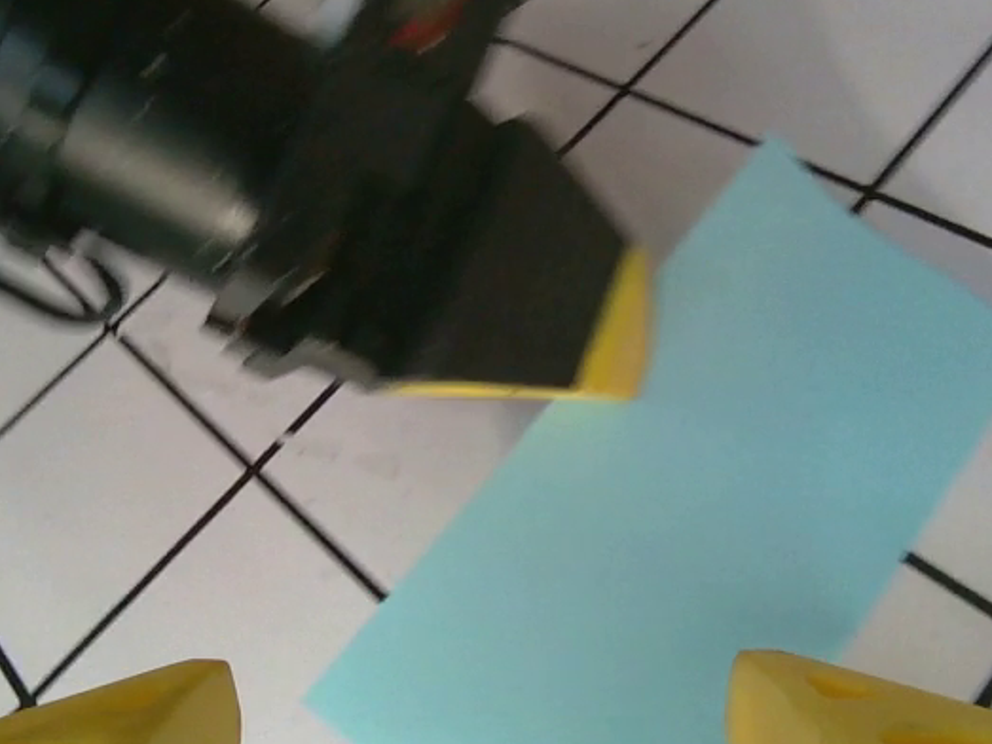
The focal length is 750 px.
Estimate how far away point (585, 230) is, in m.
0.156
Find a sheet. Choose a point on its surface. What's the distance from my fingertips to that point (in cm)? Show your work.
Where the fingertips would meet: pixel (478, 696), depth ≈ 9.3 cm
Sheet: pixel (710, 507), depth ≈ 21.0 cm
Forward = object depth − fingertip depth = 21.0 − 9.3 = 11.7 cm
Right of the fingertips ≈ 6.8 cm
Down from the fingertips ≈ -1.0 cm
Total distance = √(forward² + right² + down²) = √(11.7² + 6.8² + (-1.0)²) = 13.6 cm
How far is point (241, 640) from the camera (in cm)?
22.7
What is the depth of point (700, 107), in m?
0.276
